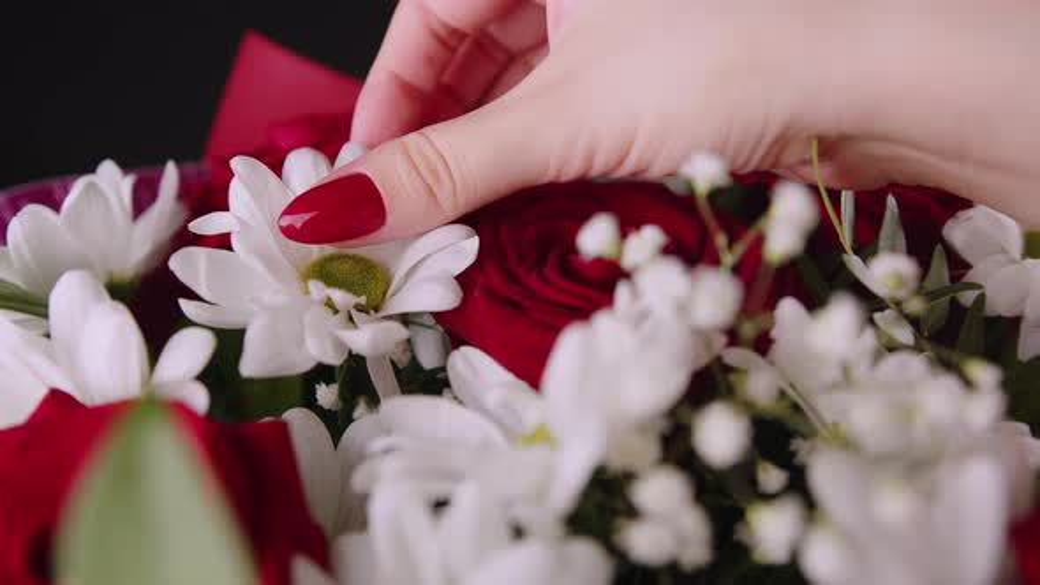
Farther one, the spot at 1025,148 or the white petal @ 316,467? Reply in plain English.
The spot at 1025,148 is the farther one.
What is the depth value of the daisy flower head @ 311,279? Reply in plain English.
The depth is 0.309 meters.
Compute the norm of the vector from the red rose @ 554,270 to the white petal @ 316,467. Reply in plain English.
That's roughly 0.054 meters.
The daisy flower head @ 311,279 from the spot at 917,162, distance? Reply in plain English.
0.123 meters or so.
